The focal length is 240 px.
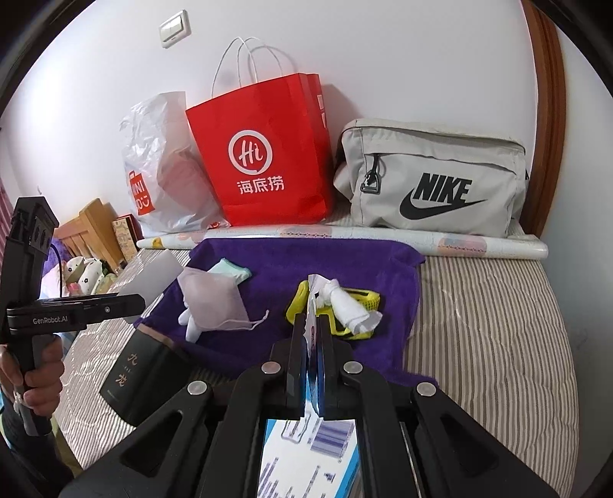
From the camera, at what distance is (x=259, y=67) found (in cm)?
34.8

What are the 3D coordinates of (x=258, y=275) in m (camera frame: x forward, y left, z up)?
(0.357, 0.082, -0.023)

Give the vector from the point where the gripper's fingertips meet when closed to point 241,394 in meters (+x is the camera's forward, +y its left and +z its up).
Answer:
(-0.069, 0.022, -0.004)

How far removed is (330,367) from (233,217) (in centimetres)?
46.2

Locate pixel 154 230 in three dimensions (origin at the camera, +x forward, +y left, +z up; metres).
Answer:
(0.469, 0.373, 0.072)

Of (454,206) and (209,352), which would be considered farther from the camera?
(454,206)

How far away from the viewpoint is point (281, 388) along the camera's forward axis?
0.070 m

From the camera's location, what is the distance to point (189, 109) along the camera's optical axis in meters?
0.323

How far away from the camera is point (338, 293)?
0.251m

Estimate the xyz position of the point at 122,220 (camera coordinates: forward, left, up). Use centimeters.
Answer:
(69.9, 74.0, 15.8)

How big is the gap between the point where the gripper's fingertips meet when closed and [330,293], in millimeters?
129

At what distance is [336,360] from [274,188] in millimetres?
373

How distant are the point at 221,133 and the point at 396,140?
0.953ft

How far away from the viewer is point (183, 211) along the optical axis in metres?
0.439

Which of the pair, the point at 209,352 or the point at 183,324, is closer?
the point at 209,352

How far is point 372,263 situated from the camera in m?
0.311

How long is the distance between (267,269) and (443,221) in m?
0.283

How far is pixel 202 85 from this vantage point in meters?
0.381

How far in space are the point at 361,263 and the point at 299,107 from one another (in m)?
0.251

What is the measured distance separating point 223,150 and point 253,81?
6.85 inches

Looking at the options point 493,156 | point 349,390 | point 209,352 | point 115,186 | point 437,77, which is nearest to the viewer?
point 349,390

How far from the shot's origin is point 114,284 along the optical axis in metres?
0.430

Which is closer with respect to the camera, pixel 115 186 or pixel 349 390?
pixel 349 390

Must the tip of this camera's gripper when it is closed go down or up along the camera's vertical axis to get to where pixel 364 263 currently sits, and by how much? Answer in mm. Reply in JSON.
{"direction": "up", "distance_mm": 32}

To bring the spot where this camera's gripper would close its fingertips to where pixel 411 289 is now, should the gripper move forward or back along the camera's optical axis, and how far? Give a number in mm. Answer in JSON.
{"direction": "forward", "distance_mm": 119}

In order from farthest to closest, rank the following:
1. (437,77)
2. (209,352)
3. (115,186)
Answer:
(115,186) > (437,77) > (209,352)

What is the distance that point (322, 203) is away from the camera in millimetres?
414
